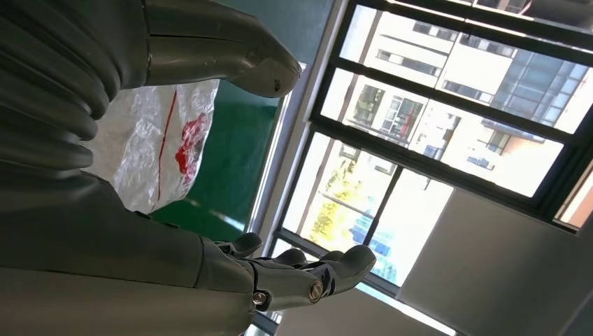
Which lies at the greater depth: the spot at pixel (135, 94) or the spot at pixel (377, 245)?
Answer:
The spot at pixel (377, 245)
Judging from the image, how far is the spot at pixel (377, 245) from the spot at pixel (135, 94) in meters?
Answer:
~2.31 m
